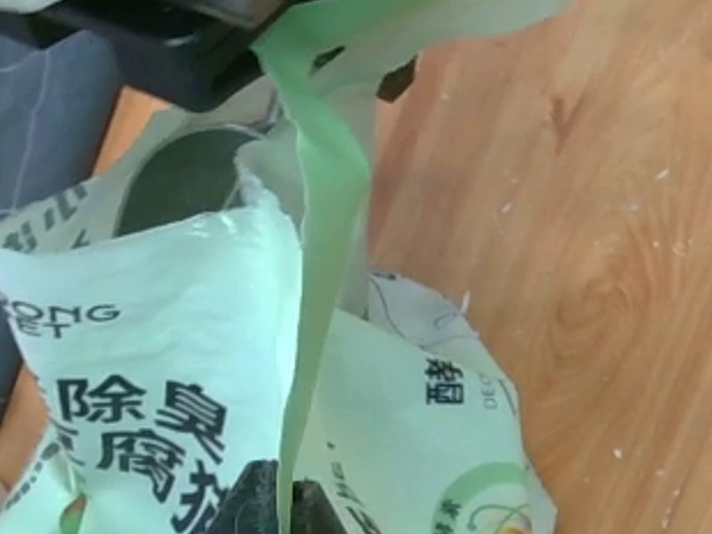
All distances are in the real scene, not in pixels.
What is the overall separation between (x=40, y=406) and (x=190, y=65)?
31.5 cm

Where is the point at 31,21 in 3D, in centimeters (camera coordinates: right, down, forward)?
(-6.4, -4.8, 17.9)

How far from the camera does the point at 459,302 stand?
335 millimetres

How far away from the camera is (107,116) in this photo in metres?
0.472

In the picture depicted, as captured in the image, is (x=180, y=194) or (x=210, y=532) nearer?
(x=210, y=532)

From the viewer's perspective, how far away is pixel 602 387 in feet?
0.977

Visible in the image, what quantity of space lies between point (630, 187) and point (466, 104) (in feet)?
0.254

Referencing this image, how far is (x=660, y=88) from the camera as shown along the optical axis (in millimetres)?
325

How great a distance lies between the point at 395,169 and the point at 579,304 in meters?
0.099

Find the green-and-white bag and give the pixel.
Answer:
[144, 422]

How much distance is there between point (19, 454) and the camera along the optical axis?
1.408 ft

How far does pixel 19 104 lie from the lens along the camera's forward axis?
0.480 m

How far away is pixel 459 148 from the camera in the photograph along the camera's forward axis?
358 millimetres

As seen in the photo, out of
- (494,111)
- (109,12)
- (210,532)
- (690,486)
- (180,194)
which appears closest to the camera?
(210,532)

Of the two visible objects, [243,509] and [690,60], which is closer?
[243,509]

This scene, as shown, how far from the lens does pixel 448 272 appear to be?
0.342m

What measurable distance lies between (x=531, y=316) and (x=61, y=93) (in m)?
0.280

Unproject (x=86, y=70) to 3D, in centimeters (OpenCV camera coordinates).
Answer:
(-13.9, -10.0, 46.7)
